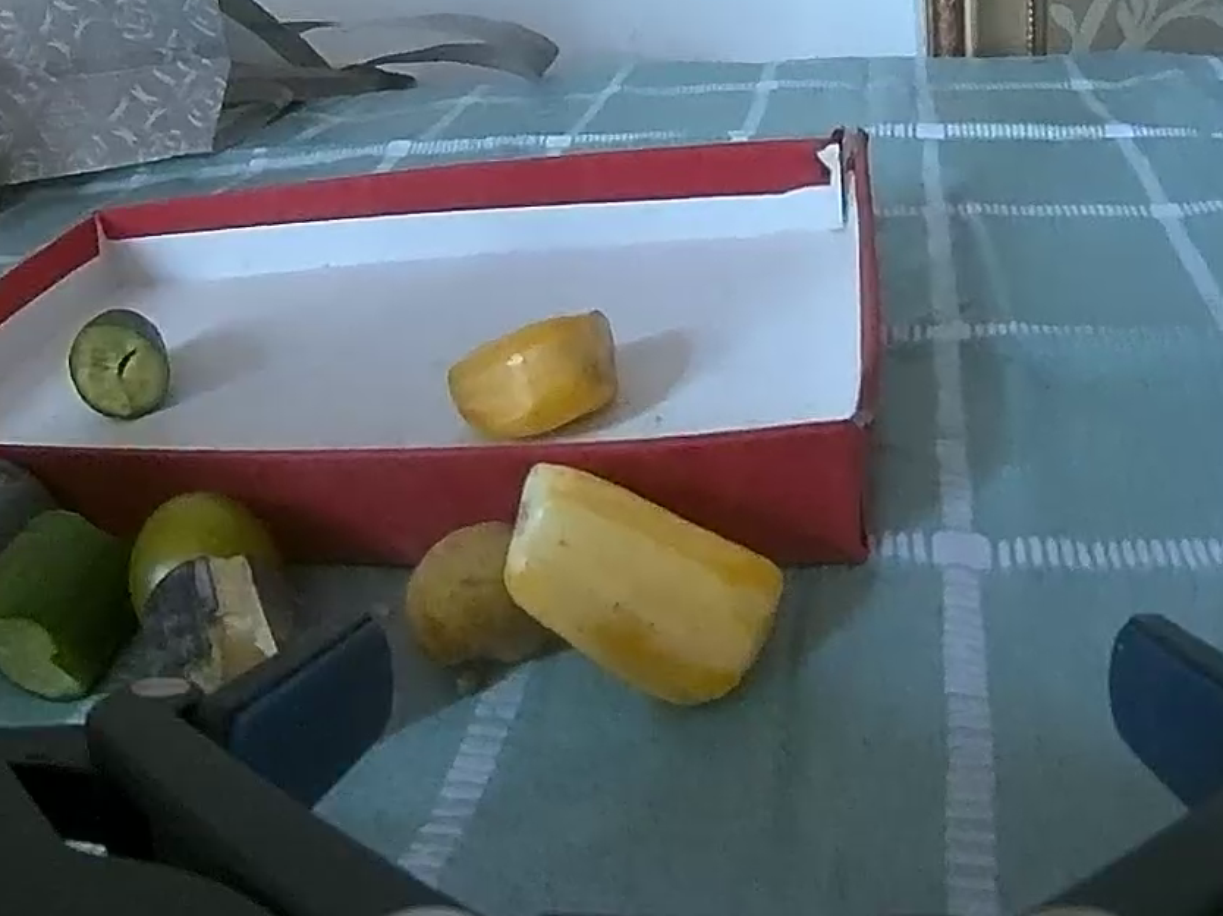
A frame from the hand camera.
Question: What is the longest dimension of the yellow fruit chunk @ (648, 594)?
Answer: 4.8 cm

Question: What's the yellow fruit chunk @ (648, 594)'s width?
Answer: 3.0 cm

Question: Which of the yellow fruit chunk @ (648, 594) and the red box @ (323, 309) is the camera farther from?
Answer: The red box

